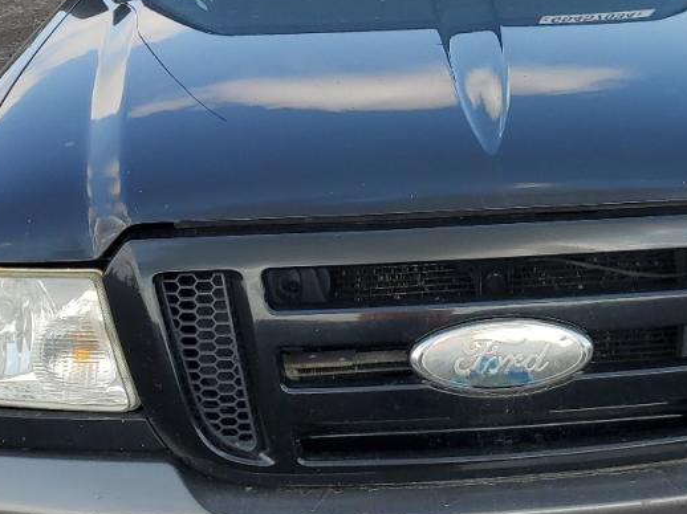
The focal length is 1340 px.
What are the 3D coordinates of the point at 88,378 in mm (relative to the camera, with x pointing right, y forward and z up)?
(-373, 2047, -177)

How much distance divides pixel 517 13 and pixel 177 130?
2.53 feet

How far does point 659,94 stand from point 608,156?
0.25 metres

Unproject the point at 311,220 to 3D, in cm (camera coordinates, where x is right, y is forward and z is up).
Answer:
(-4, 191, 5)

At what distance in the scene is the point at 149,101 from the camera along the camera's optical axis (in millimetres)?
2263

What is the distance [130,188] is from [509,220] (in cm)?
57

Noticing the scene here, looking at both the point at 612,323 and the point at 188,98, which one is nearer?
the point at 612,323

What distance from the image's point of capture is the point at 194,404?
200 cm

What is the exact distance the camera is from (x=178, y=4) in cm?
280

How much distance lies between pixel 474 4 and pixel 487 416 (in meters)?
0.98

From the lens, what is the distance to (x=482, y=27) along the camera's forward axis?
2.46 m

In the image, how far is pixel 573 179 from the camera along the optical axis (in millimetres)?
1908

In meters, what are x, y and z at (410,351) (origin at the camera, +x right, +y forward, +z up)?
(0.10, 1.92, -0.14)

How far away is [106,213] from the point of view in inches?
79.1

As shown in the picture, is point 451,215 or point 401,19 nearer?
point 451,215

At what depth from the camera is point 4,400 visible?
209 cm

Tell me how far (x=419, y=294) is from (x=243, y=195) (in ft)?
0.96

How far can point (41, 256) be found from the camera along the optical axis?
2.02 meters

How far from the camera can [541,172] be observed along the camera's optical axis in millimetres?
1922

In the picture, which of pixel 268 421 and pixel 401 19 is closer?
pixel 268 421

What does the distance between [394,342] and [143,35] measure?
100cm
